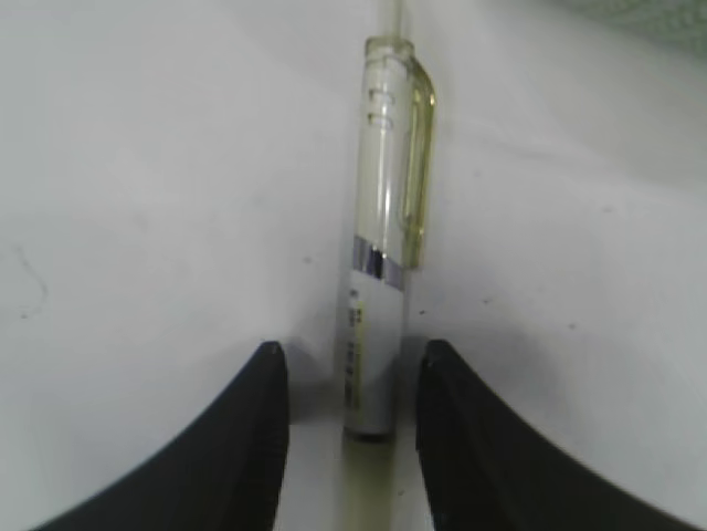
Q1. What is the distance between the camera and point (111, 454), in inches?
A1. 4.9 in

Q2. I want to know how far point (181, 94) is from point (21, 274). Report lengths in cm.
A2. 5.5 cm

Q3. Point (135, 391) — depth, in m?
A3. 0.124 m

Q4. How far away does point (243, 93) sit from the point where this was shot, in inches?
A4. 4.8 in

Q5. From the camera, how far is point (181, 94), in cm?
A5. 12.3 cm

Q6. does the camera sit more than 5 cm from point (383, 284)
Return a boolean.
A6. true

